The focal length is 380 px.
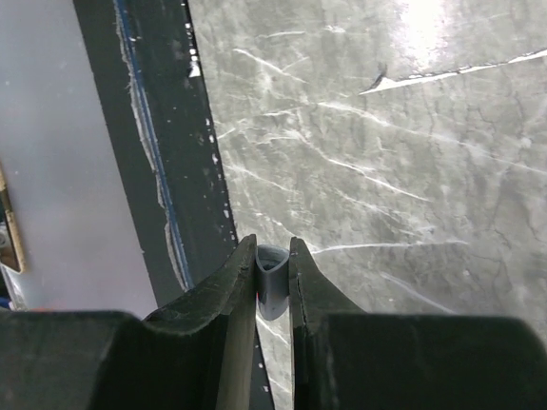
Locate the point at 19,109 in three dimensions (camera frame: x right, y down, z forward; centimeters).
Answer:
(-27.8, -10.4, 41.4)

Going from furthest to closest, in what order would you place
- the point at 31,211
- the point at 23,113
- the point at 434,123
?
the point at 31,211 → the point at 23,113 → the point at 434,123

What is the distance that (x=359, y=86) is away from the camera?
0.594 feet

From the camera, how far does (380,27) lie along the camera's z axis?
167 mm

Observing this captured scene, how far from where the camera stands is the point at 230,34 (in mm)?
220

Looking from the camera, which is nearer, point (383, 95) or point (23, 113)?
point (383, 95)

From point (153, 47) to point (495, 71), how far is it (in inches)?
8.41

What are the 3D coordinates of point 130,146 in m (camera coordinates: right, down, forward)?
(-0.114, -0.047, 0.303)

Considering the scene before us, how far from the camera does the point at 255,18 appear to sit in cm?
20.6

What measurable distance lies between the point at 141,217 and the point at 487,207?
0.860 ft

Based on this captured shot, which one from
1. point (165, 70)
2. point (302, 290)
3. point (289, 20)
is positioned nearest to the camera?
point (302, 290)

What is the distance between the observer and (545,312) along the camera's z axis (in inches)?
6.24

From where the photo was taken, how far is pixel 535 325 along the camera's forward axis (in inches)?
6.41

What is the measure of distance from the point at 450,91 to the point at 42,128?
395 millimetres

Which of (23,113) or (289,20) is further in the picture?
(23,113)

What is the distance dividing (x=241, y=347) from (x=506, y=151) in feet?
0.436

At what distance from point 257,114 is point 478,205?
0.130 metres

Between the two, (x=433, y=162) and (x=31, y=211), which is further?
(x=31, y=211)

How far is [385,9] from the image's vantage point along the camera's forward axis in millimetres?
164

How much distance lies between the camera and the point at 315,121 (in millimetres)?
201

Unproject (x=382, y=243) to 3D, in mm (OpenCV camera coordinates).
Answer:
(58, 20, 197)

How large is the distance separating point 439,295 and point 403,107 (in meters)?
0.095

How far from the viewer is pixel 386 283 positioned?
0.202 metres
